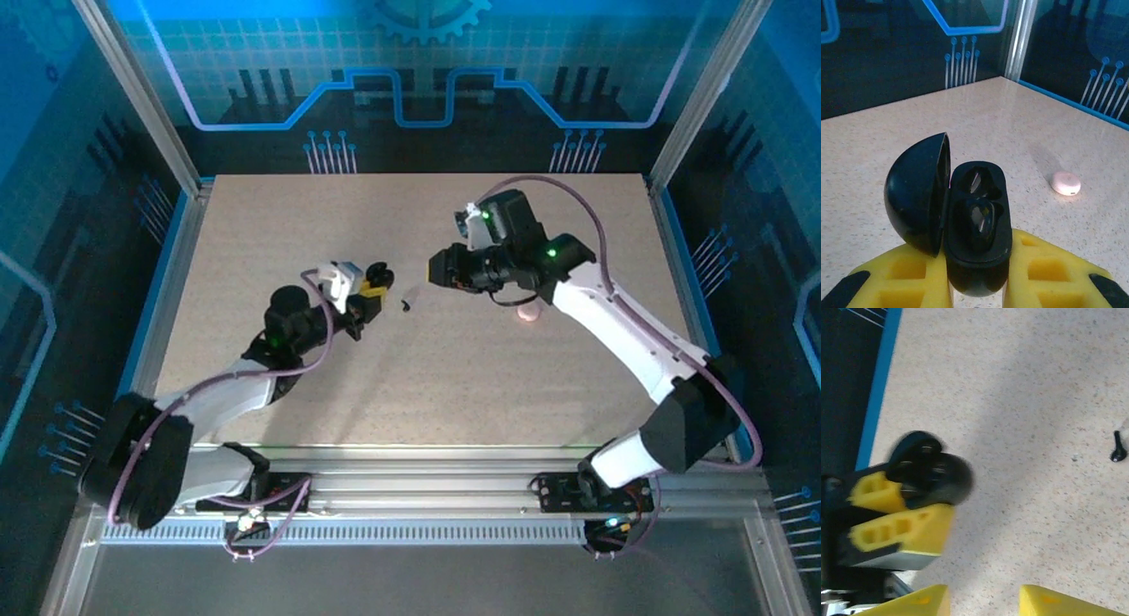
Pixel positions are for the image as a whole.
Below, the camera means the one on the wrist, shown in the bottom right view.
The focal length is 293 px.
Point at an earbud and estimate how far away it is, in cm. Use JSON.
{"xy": [1119, 450], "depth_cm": 28.9}
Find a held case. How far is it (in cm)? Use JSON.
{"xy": [930, 475], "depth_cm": 16.8}
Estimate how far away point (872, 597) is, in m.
0.204
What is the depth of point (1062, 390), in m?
0.344
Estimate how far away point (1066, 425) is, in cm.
33.8
